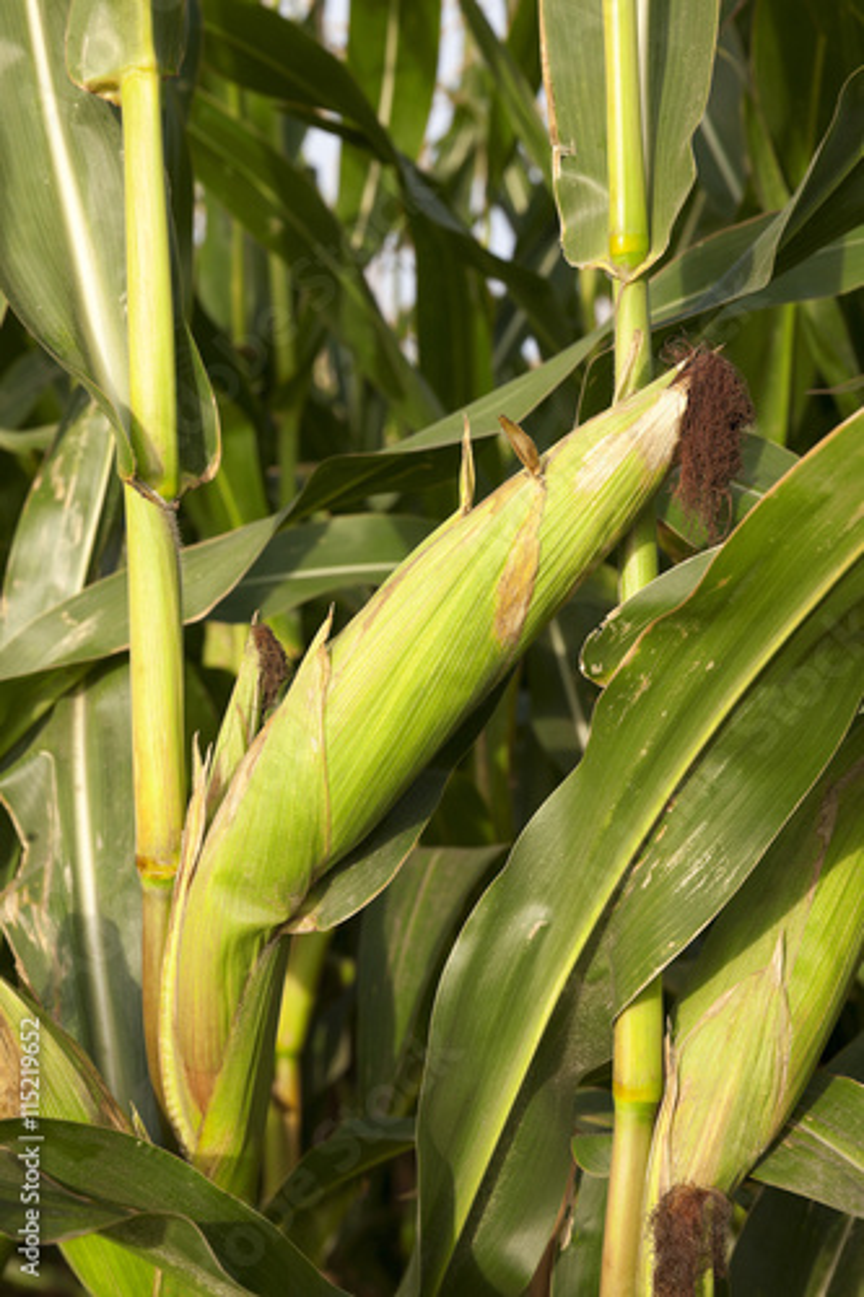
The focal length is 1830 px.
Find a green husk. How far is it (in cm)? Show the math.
Position in the image: (387, 714)
Edges: (162, 1033), (660, 380)
Size in the image = √((660 - 162)² + (1033 - 380)²) = 821 px
Actual size ≈ 27.0 cm
Distance = focal length × actual size / size in the image = 1830 × 27.0 / 821 = 60.2 cm
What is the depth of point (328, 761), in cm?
59.8
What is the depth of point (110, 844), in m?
0.749
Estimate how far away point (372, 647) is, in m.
0.600
